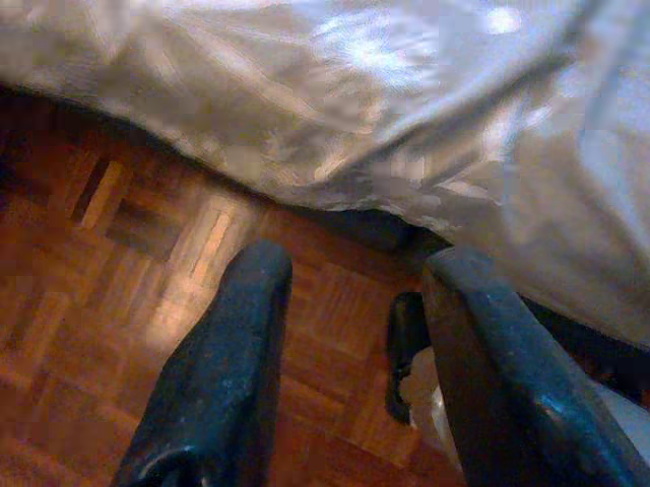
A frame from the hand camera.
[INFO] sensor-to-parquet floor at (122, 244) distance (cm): 69.9
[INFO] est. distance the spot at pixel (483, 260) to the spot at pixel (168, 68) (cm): 27.6
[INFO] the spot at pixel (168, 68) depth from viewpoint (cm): 28.6
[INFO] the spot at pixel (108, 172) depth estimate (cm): 71.5
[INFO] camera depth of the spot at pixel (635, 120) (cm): 23.0
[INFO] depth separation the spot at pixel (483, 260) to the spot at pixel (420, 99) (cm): 15.3
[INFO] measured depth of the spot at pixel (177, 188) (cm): 69.9
